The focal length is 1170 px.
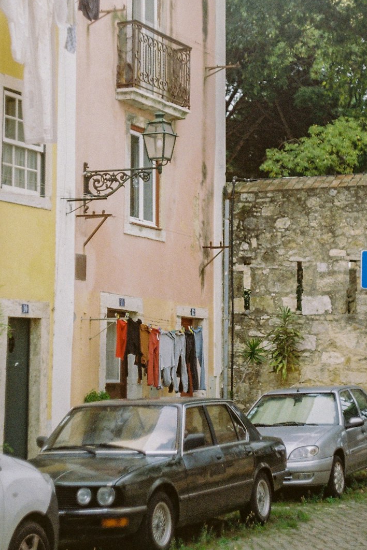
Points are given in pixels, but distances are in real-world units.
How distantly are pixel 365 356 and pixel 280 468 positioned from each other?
8.47 m

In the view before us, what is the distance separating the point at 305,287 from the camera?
22.4m

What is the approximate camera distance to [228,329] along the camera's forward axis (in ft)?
75.5

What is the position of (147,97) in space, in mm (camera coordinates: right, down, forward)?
(-600, -2999, 19672)

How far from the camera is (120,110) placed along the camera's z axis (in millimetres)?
19525

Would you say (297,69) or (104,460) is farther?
(297,69)

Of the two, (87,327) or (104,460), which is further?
(87,327)

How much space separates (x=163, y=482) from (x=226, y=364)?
1202 centimetres

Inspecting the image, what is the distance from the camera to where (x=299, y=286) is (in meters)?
22.5

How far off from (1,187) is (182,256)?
5.84 meters

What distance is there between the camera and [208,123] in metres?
22.7

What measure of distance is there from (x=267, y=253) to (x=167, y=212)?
2.68 metres

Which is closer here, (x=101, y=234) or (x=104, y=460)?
(x=104, y=460)

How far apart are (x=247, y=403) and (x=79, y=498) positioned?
12322mm

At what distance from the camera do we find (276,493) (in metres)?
16.4

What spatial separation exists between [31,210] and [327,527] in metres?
6.61

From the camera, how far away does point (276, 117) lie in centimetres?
3564

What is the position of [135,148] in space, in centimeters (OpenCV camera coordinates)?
(-85, -221, 2042)

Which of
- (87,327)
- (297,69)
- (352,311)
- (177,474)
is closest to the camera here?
(177,474)

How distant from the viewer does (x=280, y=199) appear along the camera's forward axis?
22.6m

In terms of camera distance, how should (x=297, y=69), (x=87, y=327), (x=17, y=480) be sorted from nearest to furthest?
(x=17, y=480), (x=87, y=327), (x=297, y=69)

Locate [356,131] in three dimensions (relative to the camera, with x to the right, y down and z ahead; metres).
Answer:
(4.57, -3.79, 30.80)

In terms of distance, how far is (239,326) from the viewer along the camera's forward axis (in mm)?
23020
